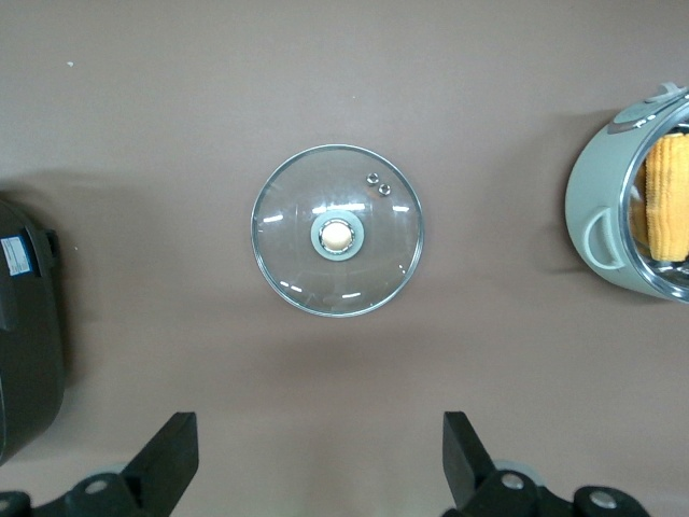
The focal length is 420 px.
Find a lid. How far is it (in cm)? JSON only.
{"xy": [338, 221], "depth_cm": 54.9}
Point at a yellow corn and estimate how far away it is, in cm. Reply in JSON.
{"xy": [669, 156], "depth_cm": 48.4}
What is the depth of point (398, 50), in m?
0.544
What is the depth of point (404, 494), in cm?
64.3
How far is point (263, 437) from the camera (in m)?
0.627
